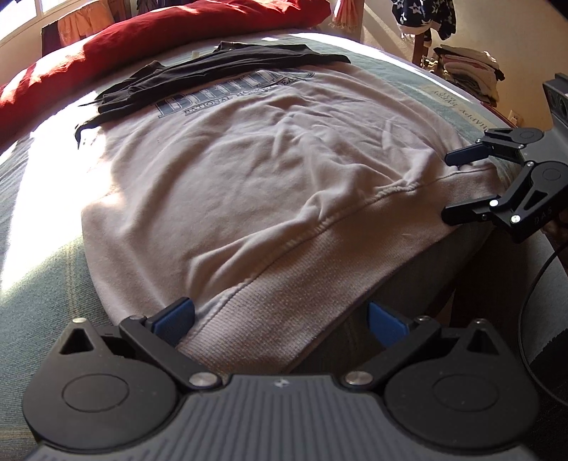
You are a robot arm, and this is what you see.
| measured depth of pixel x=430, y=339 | 7 centimeters |
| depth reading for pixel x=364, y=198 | 17 centimeters |
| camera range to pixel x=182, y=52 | 53 centimeters |
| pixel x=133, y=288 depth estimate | 14 centimeters |
